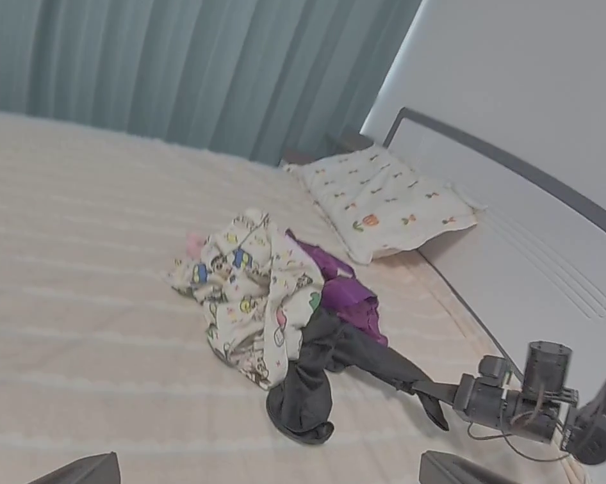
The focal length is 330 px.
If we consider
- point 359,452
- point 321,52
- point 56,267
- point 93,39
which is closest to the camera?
point 359,452

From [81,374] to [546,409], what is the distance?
56.6 centimetres

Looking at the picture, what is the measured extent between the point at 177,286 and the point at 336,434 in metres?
0.34

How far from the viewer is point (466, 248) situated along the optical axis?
98.0 centimetres

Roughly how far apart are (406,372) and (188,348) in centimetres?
33.3

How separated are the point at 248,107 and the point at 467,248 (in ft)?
3.85

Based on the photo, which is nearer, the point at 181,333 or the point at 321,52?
the point at 181,333

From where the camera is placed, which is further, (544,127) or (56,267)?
(544,127)

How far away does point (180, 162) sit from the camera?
106.8cm

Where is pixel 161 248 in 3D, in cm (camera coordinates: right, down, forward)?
(-27.2, 0.8, 60.7)

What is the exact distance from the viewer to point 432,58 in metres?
1.35

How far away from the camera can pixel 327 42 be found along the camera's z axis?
60.14 inches

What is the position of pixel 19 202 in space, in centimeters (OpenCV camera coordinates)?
(-57.2, -10.3, 54.2)

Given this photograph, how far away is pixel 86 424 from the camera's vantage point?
0.27 meters

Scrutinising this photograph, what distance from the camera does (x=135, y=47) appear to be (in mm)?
1271

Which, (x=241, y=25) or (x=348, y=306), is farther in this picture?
(x=241, y=25)

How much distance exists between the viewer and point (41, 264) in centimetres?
43.7

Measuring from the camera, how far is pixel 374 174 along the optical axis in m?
1.25

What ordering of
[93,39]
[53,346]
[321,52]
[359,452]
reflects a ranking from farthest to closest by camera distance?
[321,52], [93,39], [359,452], [53,346]

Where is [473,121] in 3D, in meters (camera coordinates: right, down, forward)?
(0.591, -0.428, 1.093)

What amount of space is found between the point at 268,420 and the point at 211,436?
8.0 centimetres

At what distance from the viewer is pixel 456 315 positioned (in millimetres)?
867

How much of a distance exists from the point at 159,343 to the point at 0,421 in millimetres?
223
